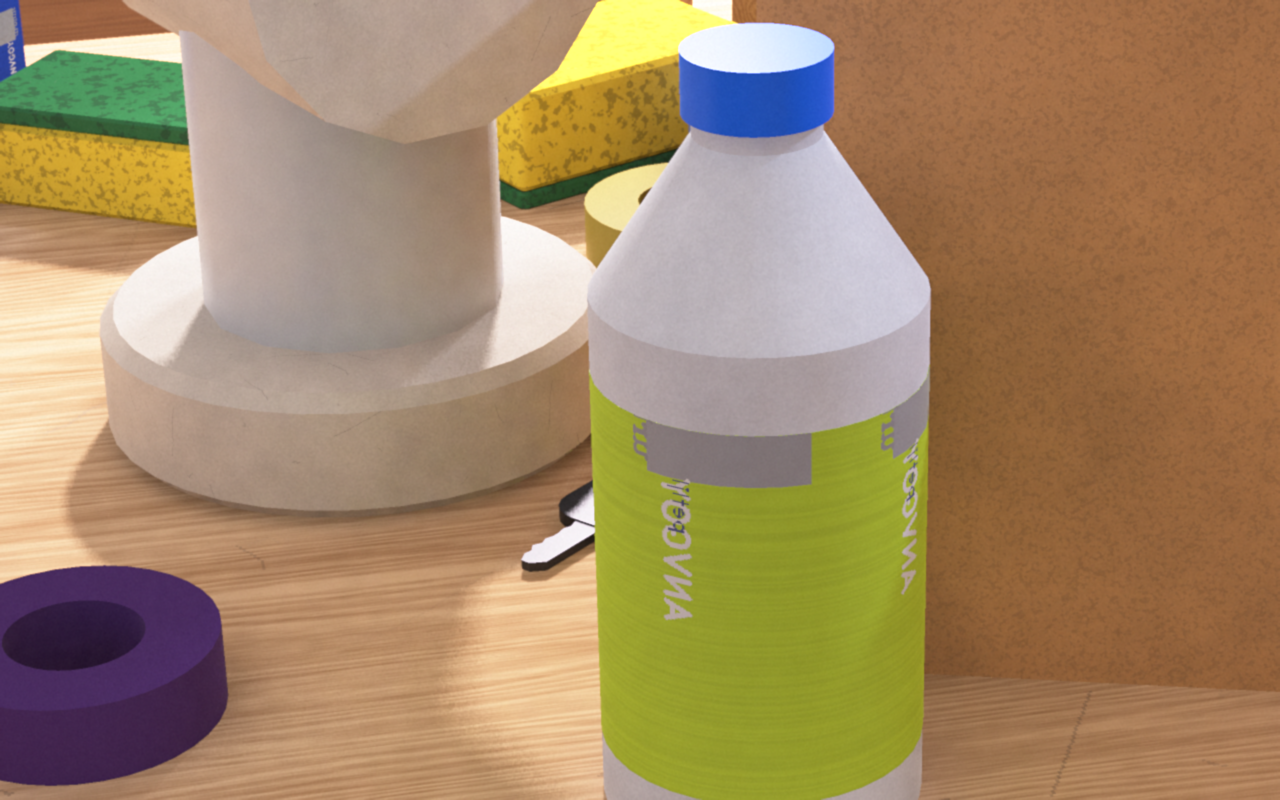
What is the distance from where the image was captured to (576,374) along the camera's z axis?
2.581 feet

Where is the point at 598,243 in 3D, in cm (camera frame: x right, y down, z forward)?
(-1.2, -4.7, 90.2)

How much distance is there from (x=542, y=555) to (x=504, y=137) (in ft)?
0.81

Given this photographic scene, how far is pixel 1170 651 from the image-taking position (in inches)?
26.75

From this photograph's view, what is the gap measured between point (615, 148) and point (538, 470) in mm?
211

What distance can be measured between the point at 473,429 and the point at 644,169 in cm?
19.4

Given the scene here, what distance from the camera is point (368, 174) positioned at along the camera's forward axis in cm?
75.7

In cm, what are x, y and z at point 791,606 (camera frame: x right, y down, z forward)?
(3.0, 4.1, 59.6)

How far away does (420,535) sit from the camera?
759 mm

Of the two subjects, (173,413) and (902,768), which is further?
(173,413)

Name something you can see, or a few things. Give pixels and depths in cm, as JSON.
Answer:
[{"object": "bottle", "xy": [760, 453], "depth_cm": 58.1}]

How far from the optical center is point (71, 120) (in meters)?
0.95

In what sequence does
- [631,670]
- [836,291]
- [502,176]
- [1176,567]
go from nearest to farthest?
1. [836,291]
2. [631,670]
3. [1176,567]
4. [502,176]

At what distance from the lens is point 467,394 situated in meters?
0.76

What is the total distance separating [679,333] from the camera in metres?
0.58

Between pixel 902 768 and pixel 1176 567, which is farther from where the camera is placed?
pixel 1176 567

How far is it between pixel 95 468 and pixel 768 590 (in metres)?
0.27

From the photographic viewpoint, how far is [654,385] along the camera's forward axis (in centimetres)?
58.3
